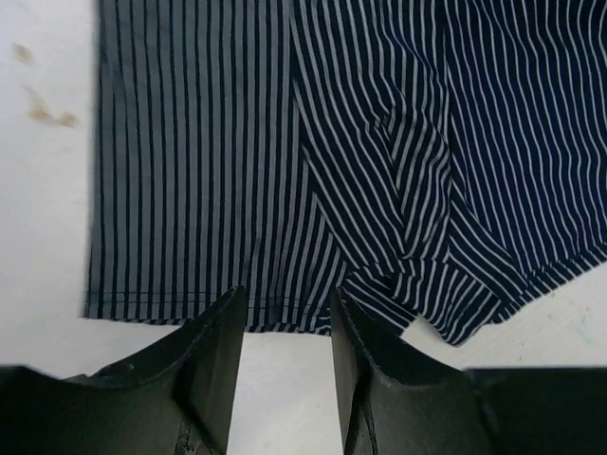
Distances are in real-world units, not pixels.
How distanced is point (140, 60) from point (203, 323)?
162mm

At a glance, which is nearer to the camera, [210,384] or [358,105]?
[210,384]

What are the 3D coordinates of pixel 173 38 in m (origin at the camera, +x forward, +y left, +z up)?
(0.197, 0.073, 0.103)

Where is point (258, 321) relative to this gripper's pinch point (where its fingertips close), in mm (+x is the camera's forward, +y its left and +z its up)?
(78, 23, -31)

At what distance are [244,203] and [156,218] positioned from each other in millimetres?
50

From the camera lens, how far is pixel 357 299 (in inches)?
9.05

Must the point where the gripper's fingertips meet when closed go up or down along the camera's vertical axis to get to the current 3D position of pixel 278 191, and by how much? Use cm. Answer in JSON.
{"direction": "up", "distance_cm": 4.8}

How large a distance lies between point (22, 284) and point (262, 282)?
0.132 m

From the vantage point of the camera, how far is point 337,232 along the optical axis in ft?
0.736

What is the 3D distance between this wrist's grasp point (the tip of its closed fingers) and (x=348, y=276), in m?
0.086

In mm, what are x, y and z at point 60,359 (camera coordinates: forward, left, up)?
(211, 144, -75)

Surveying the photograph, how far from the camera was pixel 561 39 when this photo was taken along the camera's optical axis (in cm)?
23.2

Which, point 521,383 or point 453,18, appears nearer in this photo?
point 521,383

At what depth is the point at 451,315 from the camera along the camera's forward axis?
0.792 ft

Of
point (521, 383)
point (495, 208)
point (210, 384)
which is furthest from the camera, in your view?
point (495, 208)

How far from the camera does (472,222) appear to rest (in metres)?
0.237

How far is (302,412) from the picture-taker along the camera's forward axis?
0.787 ft

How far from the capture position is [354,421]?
78 millimetres

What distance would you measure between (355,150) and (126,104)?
5.09 inches

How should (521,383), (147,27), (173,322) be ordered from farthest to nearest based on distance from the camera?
(173,322) > (147,27) > (521,383)

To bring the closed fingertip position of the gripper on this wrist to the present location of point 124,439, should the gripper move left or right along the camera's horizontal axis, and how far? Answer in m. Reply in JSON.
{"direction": "left", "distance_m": 0.018}

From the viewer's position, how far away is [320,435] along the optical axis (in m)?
0.244

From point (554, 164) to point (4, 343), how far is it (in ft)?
1.154

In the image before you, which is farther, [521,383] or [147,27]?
[147,27]

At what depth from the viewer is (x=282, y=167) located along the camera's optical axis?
8.50 inches

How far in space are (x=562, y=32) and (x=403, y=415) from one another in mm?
279

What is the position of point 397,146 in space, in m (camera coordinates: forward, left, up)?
(0.223, -0.053, 0.051)
